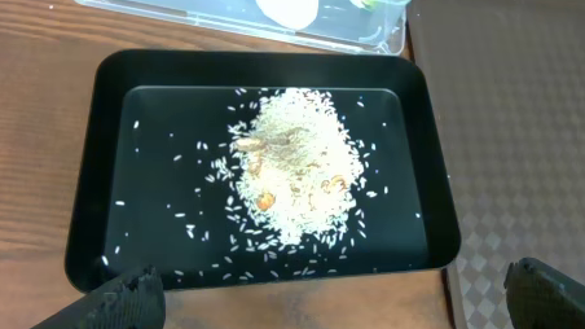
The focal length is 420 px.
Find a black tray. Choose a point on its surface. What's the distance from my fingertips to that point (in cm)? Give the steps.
Where the fingertips would meet: pixel (327, 283), depth ≈ 9.5 cm
Black tray: pixel (166, 90), depth ≈ 36.7 cm
Forward = object depth - fingertip depth = 36.7 - 9.5 = 27.2 cm
Right of the fingertips ≈ -14.4 cm
Down from the fingertips ≈ -7.3 cm
Straight-line distance = √(forward² + right² + down²) = √(27.2² + (-14.4)² + (-7.3)²) = 31.6 cm
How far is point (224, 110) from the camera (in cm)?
36.9
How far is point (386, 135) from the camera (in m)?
0.388
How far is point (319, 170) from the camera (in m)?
0.354
